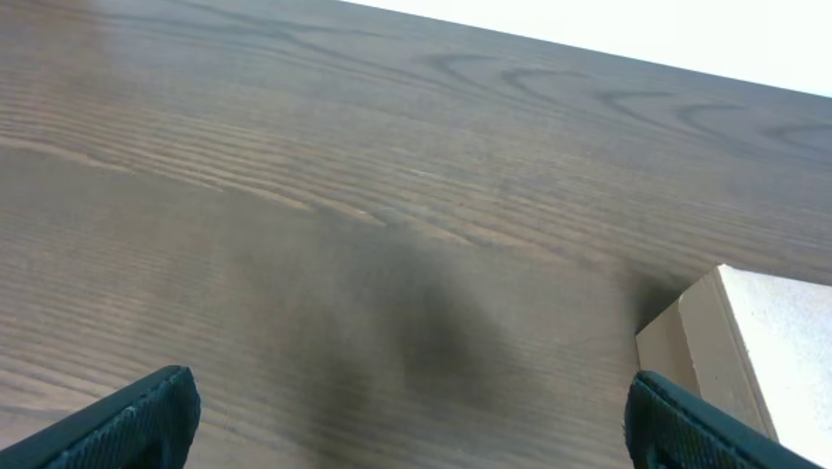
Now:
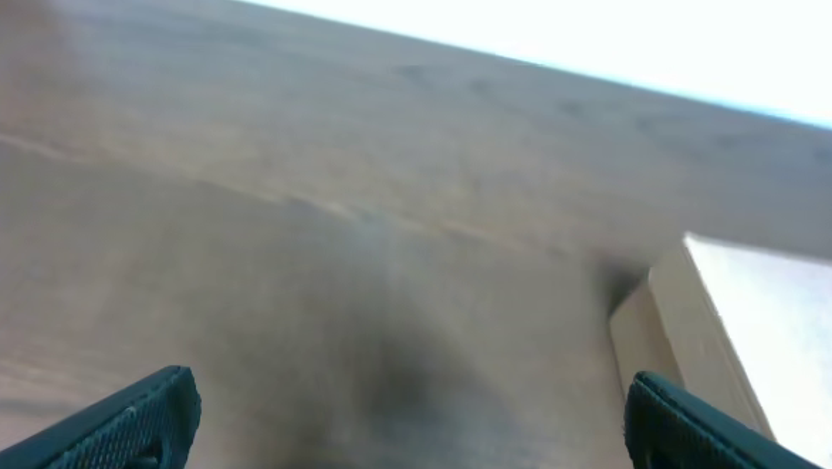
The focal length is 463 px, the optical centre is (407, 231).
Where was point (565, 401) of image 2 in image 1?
[588, 419]
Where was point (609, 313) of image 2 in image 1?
[637, 328]
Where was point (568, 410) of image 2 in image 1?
[590, 428]
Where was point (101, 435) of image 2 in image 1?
on the gripper
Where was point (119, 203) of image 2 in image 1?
[154, 213]
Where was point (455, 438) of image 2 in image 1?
[476, 455]
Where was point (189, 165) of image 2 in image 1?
[219, 171]
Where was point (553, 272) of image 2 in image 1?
[580, 282]
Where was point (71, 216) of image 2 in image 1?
[109, 227]
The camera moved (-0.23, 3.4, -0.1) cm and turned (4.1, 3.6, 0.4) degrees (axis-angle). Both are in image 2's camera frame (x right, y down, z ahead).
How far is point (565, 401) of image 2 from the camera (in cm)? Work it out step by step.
Match in image 1: (588, 419)
Lens distortion: small
Without the rotation = (588, 419) rotated by (-4.1, -3.6, -0.4) degrees = (562, 453)
Disparity in y = 453 − 401 = 52 px
Pixels from centre = 453 − 231 = 222 px
Depth = (focal length × move down − pixels from centre × move ahead) / disparity = (463 × 3.4 − 222 × (-0.1)) / 52 = (1574.2 − (-22.2)) / 52 = 1596.4 / 52 = 30.7 cm
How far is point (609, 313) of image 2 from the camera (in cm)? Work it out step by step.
Match in image 1: (637, 328)
Lens distortion: small
Without the rotation = (637, 328) rotated by (-4.1, -3.6, -0.4) degrees = (606, 358)
Disparity in y = 358 − 313 = 45 px
Pixels from centre = 358 − 231 = 127 px
Depth = (focal length × move down − pixels from centre × move ahead) / disparity = (463 × 3.4 − 127 × (-0.1)) / 45 = (1574.2 − (-12.7)) / 45 = 1586.9 / 45 = 35.3 cm
